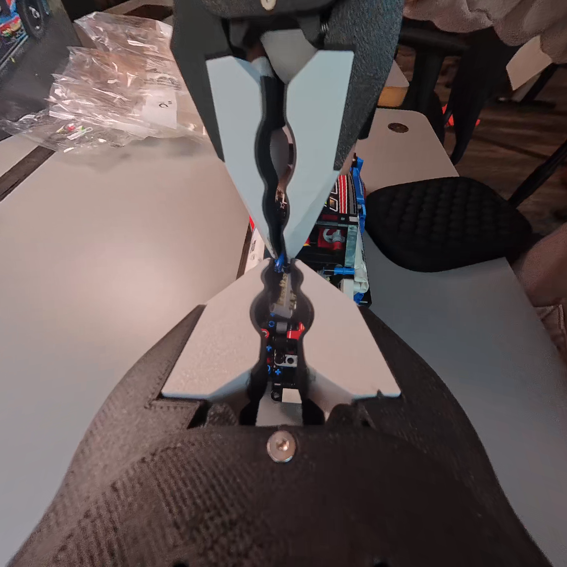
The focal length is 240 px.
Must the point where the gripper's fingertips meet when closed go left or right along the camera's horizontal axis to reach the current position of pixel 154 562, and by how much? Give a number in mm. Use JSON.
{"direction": "left", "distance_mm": 20}

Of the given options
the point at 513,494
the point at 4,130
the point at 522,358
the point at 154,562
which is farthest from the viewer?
the point at 4,130

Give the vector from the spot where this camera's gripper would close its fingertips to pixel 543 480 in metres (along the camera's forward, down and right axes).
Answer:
(0.004, 0.144, 0.171)

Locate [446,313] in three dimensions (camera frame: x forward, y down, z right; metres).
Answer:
(0.223, 0.028, 0.153)

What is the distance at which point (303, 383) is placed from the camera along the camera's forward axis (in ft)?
0.25

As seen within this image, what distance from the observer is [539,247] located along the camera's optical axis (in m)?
0.25

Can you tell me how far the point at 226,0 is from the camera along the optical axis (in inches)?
3.42

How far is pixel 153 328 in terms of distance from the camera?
20.3cm

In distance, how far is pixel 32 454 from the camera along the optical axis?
0.15m

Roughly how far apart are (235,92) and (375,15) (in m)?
0.06

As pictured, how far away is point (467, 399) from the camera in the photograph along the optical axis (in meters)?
0.18

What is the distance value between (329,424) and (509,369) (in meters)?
0.23

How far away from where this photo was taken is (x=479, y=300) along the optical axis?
0.763 feet

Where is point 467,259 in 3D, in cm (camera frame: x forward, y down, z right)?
(24.6, -2.5, 19.0)

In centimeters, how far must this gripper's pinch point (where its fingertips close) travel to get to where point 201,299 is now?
10.6

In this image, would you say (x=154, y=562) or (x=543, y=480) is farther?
(x=543, y=480)

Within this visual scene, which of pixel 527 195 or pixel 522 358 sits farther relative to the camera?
pixel 527 195

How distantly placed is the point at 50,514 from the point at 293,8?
0.15 metres

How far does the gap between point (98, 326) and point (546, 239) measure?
446mm

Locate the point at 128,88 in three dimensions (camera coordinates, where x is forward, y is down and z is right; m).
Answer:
(0.314, -0.257, -0.204)

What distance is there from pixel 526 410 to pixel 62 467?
32.5 centimetres

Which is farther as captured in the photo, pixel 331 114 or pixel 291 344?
pixel 291 344

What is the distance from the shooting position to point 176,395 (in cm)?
6.4

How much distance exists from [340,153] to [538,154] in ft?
8.96

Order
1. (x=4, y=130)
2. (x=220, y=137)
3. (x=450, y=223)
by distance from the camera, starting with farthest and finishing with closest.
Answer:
(x=4, y=130)
(x=450, y=223)
(x=220, y=137)

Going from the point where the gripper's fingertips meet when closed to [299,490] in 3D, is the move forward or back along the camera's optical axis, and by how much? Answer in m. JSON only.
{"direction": "back", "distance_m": 0.109}

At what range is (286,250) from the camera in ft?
0.47
